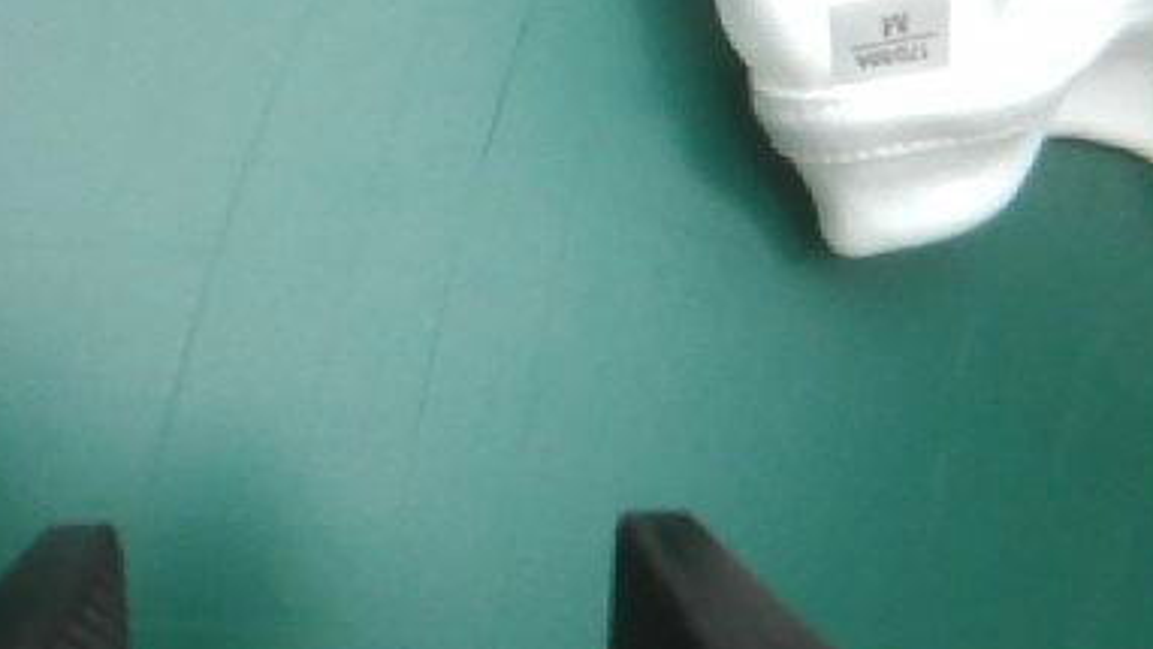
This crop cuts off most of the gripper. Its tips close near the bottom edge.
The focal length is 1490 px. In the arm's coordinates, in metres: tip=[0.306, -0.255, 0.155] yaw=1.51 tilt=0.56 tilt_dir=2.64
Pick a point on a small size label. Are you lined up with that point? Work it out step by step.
Small size label: at (885, 49)
Going straight down, the gripper lands at: (207, 553)
Offset right in the picture ~ 0.099 m
Offset up in the picture ~ 0.070 m
Picture right, in the arm's axes = (cos(yaw), sin(yaw)) = (cos(1.51), sin(1.51)) = (0.061, 0.998)
Picture up, in the arm's axes = (-sin(yaw), cos(yaw)) = (-0.998, 0.061)
Move = offset right * picture right + offset up * picture up = 0.099 * (0.061, 0.998) + 0.070 * (-0.998, 0.061) = (-0.064, 0.103) m
New position = tip + move = (0.306, -0.255) + (-0.064, 0.103) = (0.242, -0.152) m
Distance to move = sqrt((-0.064)**2 + 0.103**2) = 0.121 m
Lined up (within 0.02 m)? 0.121 >= 0.02, so no
